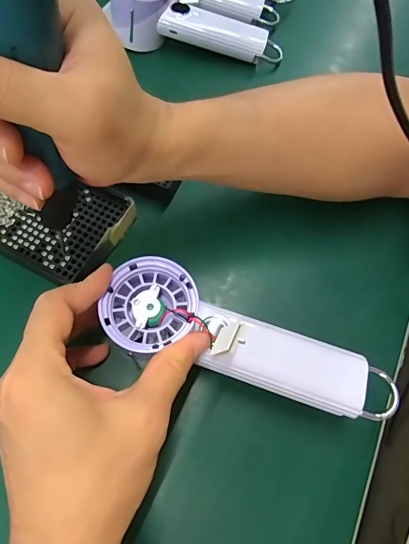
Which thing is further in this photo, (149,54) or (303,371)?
(149,54)

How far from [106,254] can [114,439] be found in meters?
0.156

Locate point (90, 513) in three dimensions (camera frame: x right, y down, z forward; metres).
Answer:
(-0.049, 0.103, 0.164)

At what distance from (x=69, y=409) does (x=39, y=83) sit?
13.9 centimetres

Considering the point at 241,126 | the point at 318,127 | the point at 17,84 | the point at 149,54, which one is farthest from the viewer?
the point at 149,54

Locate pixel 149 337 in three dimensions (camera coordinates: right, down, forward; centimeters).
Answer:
(-3.5, 4.1, 23.5)

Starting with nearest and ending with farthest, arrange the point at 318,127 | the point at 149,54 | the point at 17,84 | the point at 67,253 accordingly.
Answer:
the point at 17,84 < the point at 318,127 < the point at 67,253 < the point at 149,54

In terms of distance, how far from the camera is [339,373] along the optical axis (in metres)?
0.241

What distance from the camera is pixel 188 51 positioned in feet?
1.329

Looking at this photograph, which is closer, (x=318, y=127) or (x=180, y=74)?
(x=318, y=127)

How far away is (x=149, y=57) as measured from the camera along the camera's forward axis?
1.357 ft

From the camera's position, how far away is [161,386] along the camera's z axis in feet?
0.665

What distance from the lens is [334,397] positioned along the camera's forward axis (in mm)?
236

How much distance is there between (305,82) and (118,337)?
0.694ft

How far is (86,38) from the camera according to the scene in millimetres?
149

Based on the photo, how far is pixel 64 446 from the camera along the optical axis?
166 mm

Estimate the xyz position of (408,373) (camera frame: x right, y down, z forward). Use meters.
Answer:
(0.222, 0.110, 0.420)

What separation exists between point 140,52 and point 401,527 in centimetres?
55.4

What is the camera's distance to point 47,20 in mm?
134

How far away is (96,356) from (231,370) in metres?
0.095

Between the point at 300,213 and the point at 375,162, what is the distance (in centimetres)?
9.9

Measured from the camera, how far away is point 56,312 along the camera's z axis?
19.6 centimetres

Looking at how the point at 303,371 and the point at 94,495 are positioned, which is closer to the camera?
the point at 94,495
